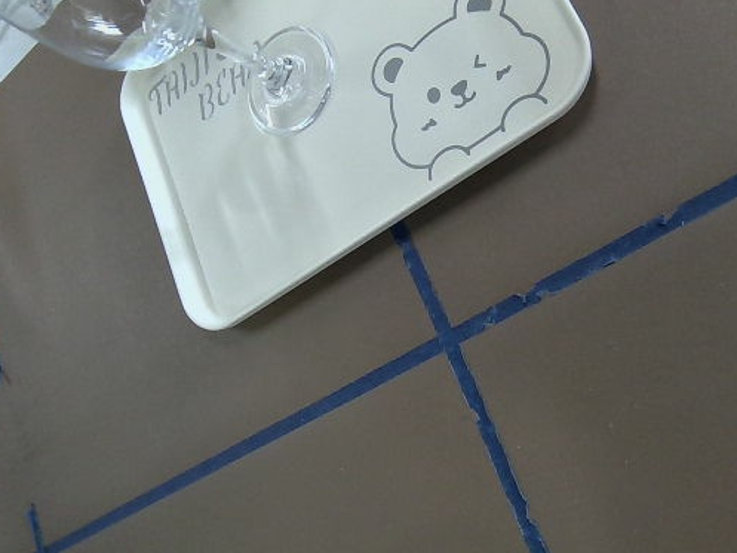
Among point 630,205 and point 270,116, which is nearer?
point 630,205

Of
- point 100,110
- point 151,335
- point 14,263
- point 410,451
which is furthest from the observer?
point 14,263

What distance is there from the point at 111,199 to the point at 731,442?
0.463m

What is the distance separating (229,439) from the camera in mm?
466

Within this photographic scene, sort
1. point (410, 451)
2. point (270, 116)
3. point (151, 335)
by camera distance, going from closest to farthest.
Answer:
point (410, 451) → point (270, 116) → point (151, 335)

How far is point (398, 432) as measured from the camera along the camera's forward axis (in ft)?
1.305

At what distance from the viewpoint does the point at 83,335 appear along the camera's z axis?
1.820ft

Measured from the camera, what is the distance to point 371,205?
0.419 meters

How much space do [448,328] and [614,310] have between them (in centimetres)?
9.3

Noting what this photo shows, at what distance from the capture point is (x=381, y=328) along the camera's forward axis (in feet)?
1.345

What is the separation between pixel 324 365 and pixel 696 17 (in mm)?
280

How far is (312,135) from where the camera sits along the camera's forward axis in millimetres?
448

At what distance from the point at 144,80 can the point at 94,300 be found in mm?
173

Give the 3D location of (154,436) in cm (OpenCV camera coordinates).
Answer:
(-15.4, 11.6, 50.4)

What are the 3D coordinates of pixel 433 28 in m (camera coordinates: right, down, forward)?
(0.039, -0.145, 0.406)

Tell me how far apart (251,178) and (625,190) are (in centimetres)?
24.7

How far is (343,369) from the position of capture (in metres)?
0.422

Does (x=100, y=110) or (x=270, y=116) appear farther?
(x=100, y=110)

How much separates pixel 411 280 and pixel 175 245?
7.39 inches

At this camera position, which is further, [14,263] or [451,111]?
[14,263]

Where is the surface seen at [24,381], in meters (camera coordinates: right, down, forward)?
(-0.287, 0.089, 0.591)

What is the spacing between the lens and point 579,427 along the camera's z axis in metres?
0.342

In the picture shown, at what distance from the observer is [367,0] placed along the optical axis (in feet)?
1.423
